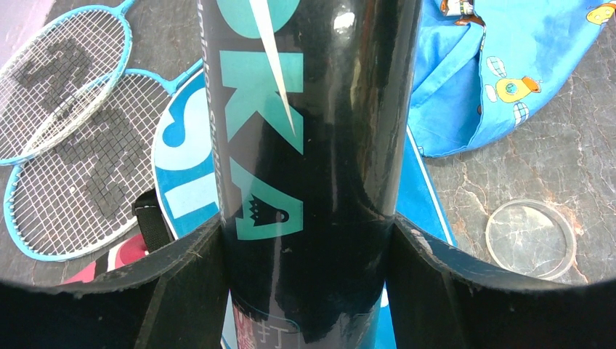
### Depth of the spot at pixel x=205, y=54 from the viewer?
Roughly 0.083 meters.

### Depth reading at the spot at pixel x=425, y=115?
0.302 meters, roughly.

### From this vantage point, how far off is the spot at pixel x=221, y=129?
About 0.086 meters.

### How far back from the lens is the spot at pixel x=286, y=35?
It's roughly 0.069 meters from the lens.

